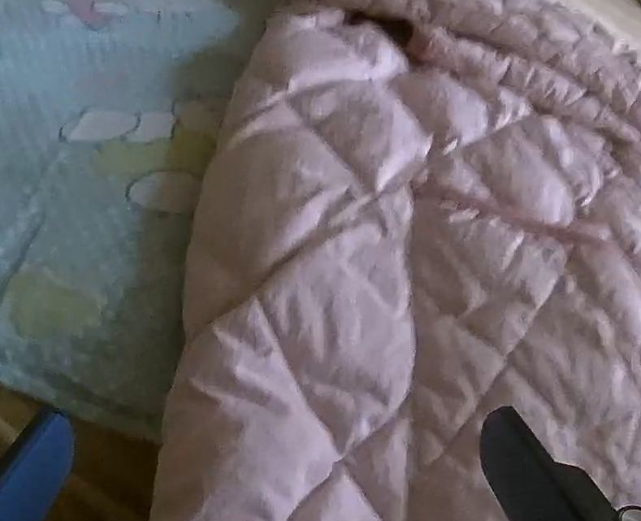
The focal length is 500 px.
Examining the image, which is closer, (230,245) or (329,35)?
(230,245)

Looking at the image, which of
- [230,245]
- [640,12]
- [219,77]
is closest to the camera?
[230,245]

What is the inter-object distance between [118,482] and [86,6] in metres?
0.293

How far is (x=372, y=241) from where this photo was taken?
0.629 ft

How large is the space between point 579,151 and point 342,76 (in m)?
0.167

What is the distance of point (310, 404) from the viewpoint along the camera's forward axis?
0.148m

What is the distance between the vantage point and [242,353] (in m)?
0.146

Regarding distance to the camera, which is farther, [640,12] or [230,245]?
[640,12]

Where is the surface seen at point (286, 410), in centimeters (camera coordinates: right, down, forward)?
(-1.0, 4.4, 14.3)

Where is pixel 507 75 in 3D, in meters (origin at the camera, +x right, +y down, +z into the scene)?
(0.130, -0.127, 0.312)

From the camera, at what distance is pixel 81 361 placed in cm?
15.4

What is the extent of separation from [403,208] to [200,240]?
0.274 feet

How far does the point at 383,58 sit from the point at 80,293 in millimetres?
211

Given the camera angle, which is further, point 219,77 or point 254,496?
point 219,77

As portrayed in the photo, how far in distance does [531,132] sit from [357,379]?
204 mm

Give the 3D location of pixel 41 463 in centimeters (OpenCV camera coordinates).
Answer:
(-5.3, 3.9, 7.9)

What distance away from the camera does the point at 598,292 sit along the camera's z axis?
206mm

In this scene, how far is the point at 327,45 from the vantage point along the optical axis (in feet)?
0.847

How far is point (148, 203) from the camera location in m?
0.198

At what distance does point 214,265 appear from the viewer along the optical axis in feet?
0.562

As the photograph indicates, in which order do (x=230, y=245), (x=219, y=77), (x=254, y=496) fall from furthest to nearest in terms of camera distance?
(x=219, y=77)
(x=230, y=245)
(x=254, y=496)

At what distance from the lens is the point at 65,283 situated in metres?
0.168

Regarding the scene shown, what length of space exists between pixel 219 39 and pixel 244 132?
119 millimetres
